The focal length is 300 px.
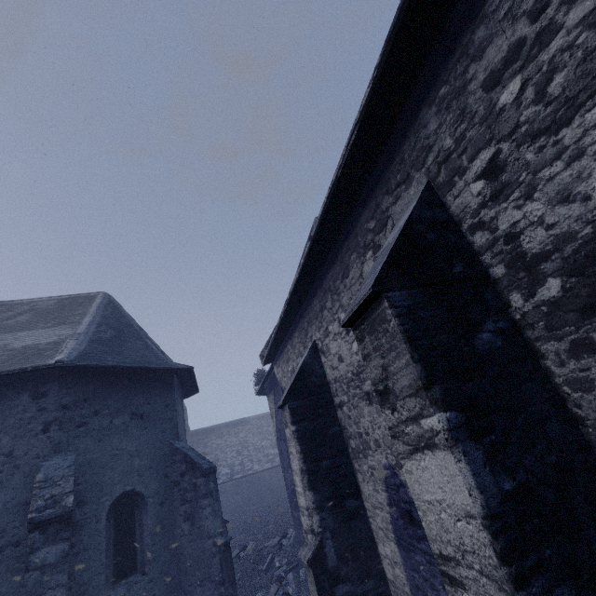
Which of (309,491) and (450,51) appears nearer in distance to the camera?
(450,51)

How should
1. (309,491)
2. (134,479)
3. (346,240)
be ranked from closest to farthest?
(346,240), (309,491), (134,479)

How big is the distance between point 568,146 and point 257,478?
35.3 m

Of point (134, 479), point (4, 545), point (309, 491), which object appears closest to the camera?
point (309, 491)

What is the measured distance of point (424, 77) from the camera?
9.78 ft

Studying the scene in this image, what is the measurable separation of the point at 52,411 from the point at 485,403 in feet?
30.7

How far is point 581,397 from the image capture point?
204 cm

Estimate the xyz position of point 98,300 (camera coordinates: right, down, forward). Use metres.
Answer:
(-7.97, 0.09, 11.89)

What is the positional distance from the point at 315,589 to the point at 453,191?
20.0ft

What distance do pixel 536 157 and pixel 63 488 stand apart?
934 centimetres

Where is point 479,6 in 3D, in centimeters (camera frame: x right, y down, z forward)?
(145, -233, 239)

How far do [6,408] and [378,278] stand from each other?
956 cm

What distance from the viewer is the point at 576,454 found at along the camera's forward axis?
6.47 ft

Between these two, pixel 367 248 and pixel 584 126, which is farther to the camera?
pixel 367 248

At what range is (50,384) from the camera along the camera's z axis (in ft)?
25.2

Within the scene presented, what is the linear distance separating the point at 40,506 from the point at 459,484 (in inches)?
311

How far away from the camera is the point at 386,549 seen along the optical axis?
189 inches

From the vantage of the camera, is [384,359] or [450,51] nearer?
[384,359]

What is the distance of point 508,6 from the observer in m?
2.18

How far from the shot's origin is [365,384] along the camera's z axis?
480 cm

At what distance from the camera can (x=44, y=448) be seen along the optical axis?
7.02 m

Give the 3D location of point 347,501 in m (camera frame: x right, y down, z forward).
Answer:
(0.89, 3.64, 5.33)

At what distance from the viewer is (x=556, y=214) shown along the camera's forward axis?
206cm
